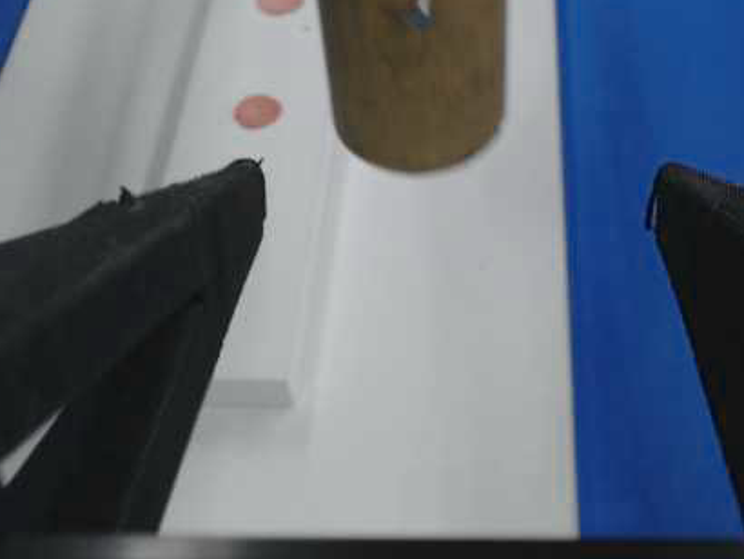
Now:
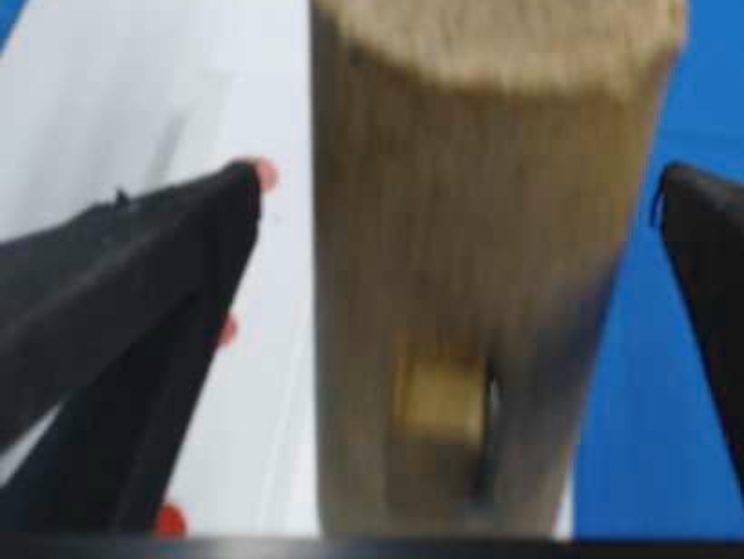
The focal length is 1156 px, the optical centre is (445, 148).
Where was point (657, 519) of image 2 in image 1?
[632, 235]
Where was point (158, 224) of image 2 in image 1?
on the gripper
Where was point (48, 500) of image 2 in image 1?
on the gripper
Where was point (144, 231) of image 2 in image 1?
on the gripper
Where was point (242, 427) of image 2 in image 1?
[288, 180]
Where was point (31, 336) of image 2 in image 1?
on the gripper
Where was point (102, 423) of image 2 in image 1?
on the gripper
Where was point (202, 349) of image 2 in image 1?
on the gripper
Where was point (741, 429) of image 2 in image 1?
on the gripper
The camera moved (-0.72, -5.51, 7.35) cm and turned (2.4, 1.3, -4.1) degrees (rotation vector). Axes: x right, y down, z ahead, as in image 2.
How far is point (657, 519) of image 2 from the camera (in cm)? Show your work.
Same point in image 1: (632, 235)
Lens distortion: small
With the camera's turn undone = (632, 235) rotated by (-2.4, -1.3, 4.1) degrees = (598, 296)
Disparity in y = 296 − 519 = -223 px
Pixels from centre = 296 − 148 = 148 px
Depth = (focal length × move down − pixels from centre × move ahead) ÷ disparity = (1156 × (-5.51) − 148 × 7.35) ÷ (-223) = (-6369.56 − 1087.8) ÷ (-223) = -7457.36 ÷ (-223) = 33.4 cm
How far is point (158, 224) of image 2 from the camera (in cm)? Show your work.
Same point in image 1: it moves with the camera, so can't triangulate
Depth by eye ≈ 13.1 cm
